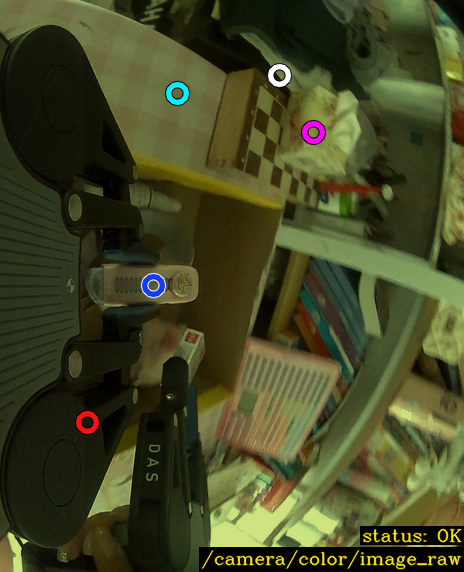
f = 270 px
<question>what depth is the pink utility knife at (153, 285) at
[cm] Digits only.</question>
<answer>12.5</answer>
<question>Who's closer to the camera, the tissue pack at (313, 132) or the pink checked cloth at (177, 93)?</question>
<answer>pink checked cloth</answer>
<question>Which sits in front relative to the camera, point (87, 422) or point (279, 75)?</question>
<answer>point (87, 422)</answer>
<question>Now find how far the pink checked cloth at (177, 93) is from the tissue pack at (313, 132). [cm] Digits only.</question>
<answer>17.7</answer>
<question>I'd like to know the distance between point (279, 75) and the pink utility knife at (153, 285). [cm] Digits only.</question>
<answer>37.1</answer>
